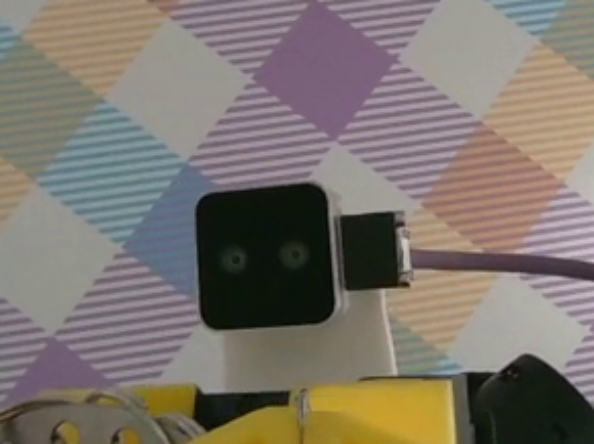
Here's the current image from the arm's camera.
* **depth of point column 521, row 43:** 675 mm
* **depth of point column 261, row 371:** 236 mm
* **depth of point column 183, row 312:** 658 mm
* **depth of point column 390, row 258:** 233 mm
* **depth of point column 361, row 29:** 670 mm
* **depth of point column 82, row 80:** 658 mm
